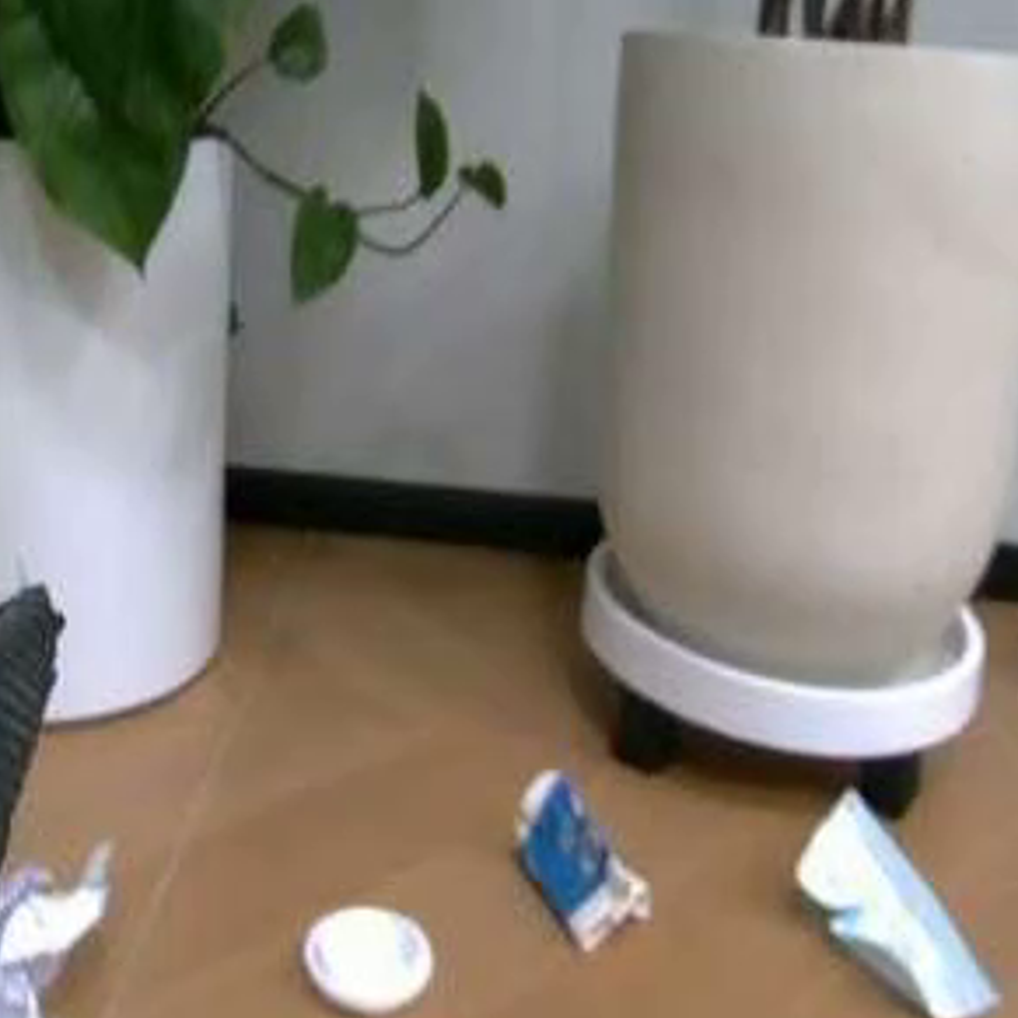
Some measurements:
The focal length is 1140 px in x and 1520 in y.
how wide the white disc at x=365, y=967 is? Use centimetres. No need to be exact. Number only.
10
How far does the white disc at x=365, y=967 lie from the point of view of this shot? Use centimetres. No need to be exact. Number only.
85
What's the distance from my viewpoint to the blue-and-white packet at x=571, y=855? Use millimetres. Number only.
929
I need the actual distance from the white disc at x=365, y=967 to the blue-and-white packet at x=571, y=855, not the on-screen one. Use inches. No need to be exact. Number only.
7
